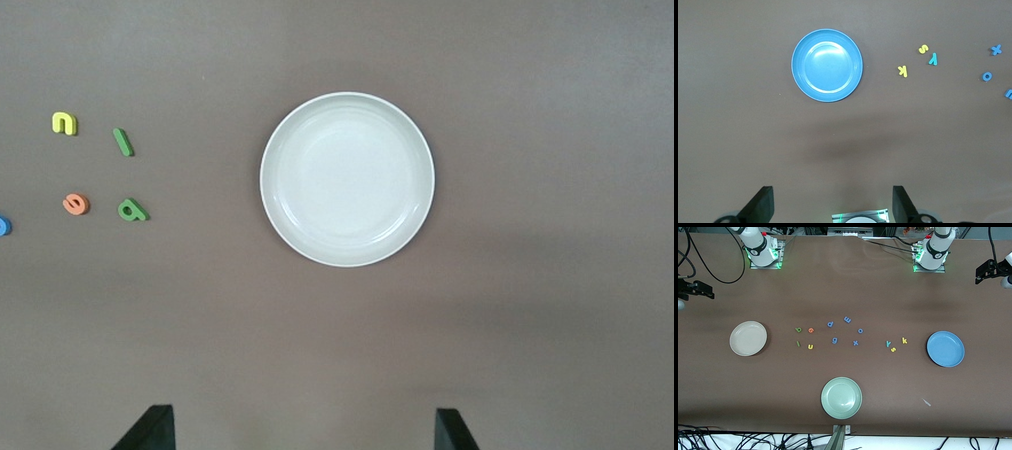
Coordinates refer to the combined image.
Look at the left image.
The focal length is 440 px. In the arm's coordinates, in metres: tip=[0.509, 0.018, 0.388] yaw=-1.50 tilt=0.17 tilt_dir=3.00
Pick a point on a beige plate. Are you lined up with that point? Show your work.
Beige plate: pixel (345, 178)
Spot straight below the gripper: (337, 215)
Offset right in the picture ≈ 0.012 m
Offset up in the picture ≈ 0.044 m
Picture right, in the arm's axes = (cos(yaw), sin(yaw)) = (cos(-1.50), sin(-1.50)) = (0.071, -0.997)
Picture up, in the arm's axes = (-sin(yaw), cos(yaw)) = (0.997, 0.071)
Move = offset right × picture right + offset up × picture up = 0.012 × (0.071, -0.997) + 0.044 × (0.997, 0.071) = (0.045, -0.009) m
Target = tip + move = (0.509, 0.018) + (0.045, -0.009) = (0.554, 0.009) m
Length of the move = √(0.045² + (-0.009)²) = 0.046 m
Lined up (within 0.02 m)? 0.046 ≥ 0.02, so no
